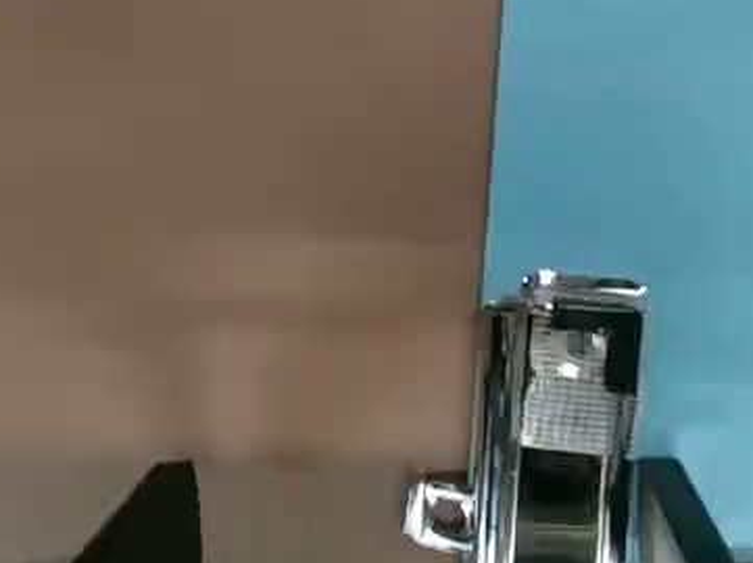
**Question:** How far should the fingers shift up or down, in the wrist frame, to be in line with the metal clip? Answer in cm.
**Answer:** It's 0.4 cm down.

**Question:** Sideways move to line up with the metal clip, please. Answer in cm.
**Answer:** 2.0 cm to the right, roughly.

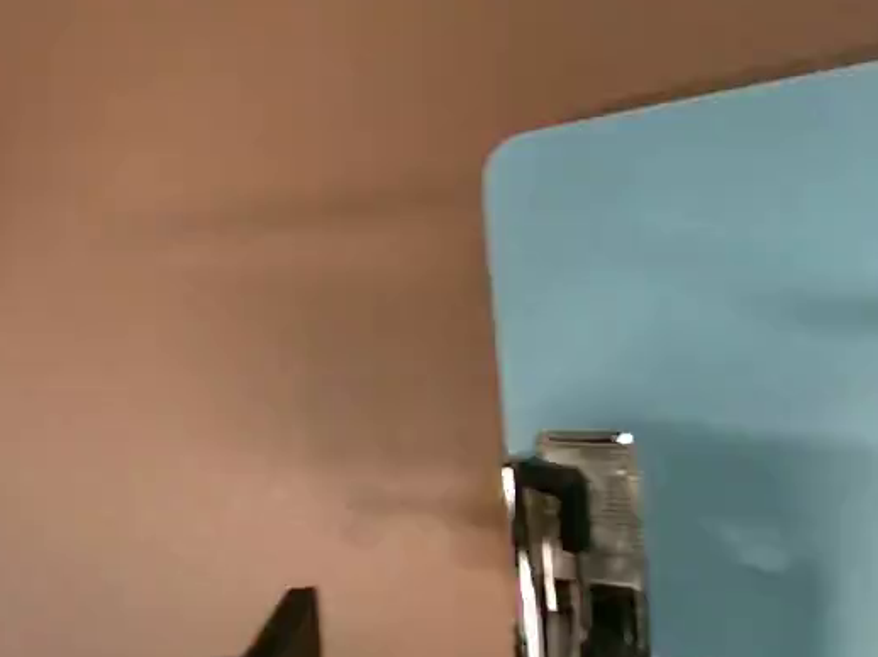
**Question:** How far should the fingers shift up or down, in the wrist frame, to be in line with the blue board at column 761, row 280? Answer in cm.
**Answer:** It's 7.6 cm up.

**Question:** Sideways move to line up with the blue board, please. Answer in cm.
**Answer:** 6.5 cm to the right, roughly.

